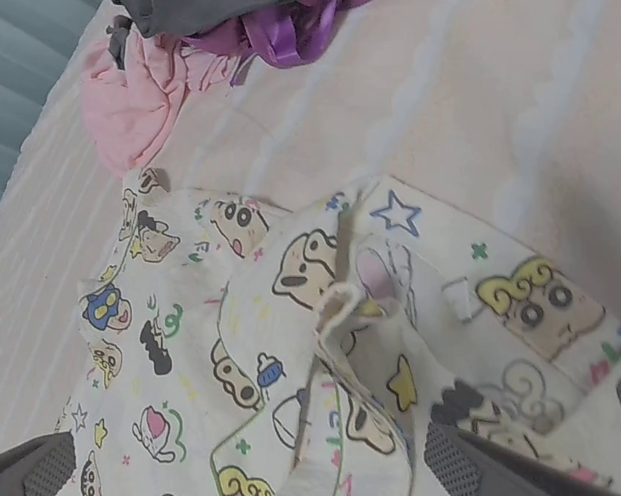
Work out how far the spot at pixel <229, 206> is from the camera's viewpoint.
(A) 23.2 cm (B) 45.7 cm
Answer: (A) 23.2 cm
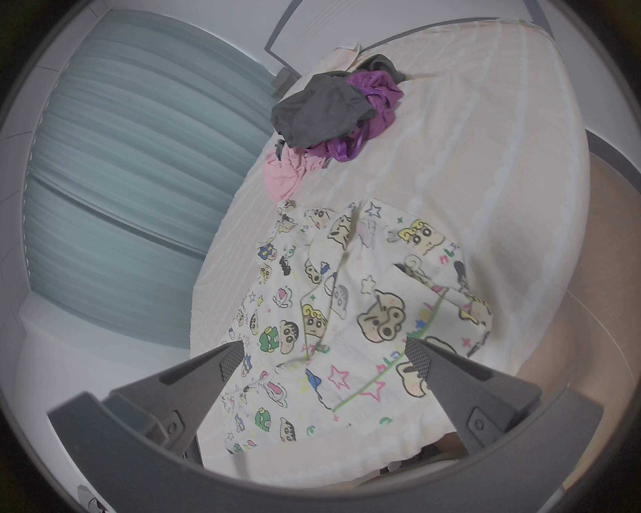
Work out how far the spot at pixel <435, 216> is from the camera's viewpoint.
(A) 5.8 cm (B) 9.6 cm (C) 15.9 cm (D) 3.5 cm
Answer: (C) 15.9 cm
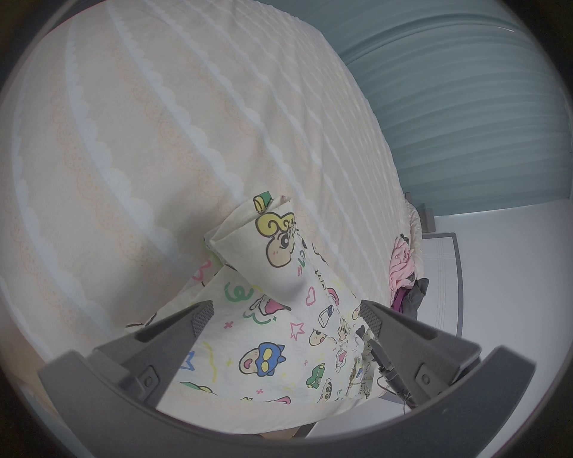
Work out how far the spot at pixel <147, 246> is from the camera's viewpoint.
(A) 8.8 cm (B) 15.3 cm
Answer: (A) 8.8 cm
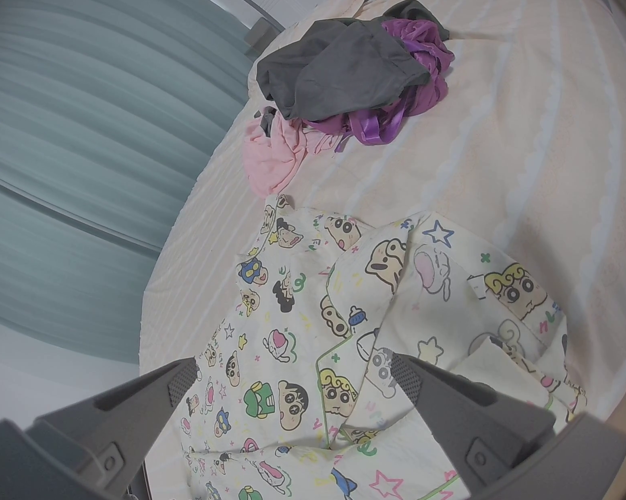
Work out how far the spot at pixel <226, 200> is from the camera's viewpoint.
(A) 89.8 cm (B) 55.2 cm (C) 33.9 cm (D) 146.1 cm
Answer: (B) 55.2 cm
